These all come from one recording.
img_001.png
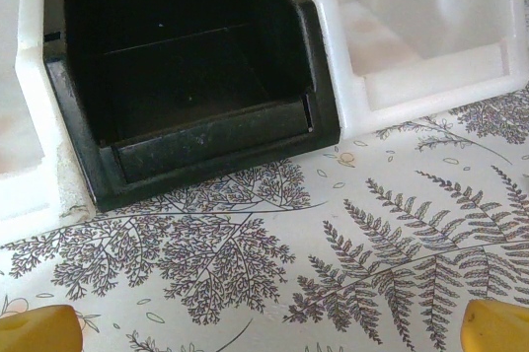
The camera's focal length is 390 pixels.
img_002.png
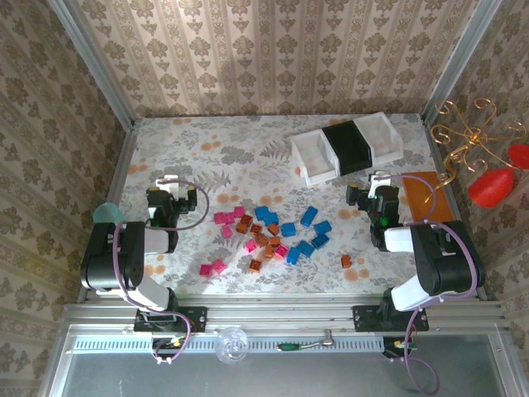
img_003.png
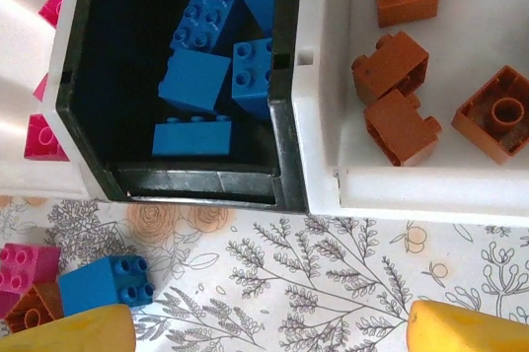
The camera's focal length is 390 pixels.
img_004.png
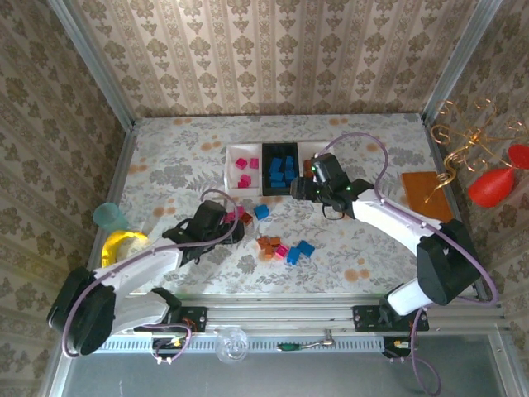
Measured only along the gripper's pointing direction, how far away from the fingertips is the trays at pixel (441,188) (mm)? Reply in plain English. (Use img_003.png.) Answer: 74 millimeters in the pointing direction.
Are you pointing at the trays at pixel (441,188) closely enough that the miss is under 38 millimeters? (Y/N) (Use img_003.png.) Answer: N
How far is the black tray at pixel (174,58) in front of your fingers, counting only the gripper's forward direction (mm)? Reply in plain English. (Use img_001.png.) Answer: 229 millimeters forward.
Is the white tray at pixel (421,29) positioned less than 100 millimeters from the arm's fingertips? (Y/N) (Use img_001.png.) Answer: N
